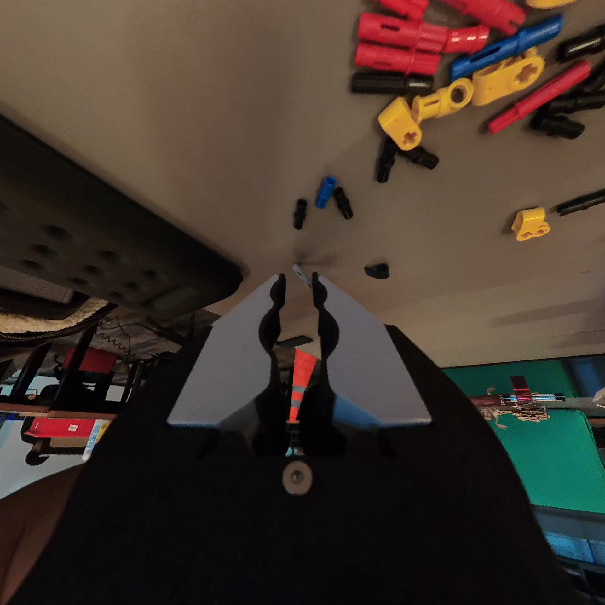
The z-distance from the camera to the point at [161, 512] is 4.5 cm.
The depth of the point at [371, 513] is 4.5 cm.
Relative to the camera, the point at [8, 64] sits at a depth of 7.9 cm.
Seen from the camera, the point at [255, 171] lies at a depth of 10.9 cm.
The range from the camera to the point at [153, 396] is 6.9 cm.
